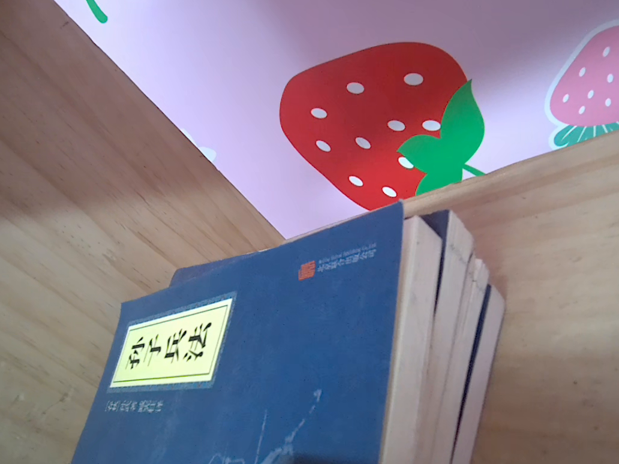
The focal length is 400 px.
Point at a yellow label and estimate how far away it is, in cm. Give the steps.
Location: (171, 348)
Edge pixels: (170, 314), (174, 384)
Size in pixels = sqrt((174 - 170)^2 + (384 - 314)^2) = 70 px
Actual size: about 2.9 cm
Distance = focal length * actual size / size in pixels = 400 * 2.9 / 70 = 16.6 cm
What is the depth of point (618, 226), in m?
0.132
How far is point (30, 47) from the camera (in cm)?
21.7
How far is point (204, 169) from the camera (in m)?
0.281
